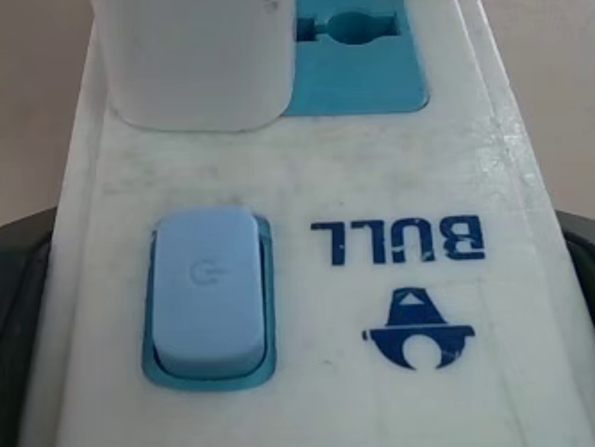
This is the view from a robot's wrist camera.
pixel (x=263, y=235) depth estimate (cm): 7.8
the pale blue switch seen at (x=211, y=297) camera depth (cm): 7.0
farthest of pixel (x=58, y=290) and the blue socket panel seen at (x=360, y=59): blue socket panel seen at (x=360, y=59)
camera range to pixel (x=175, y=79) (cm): 7.9
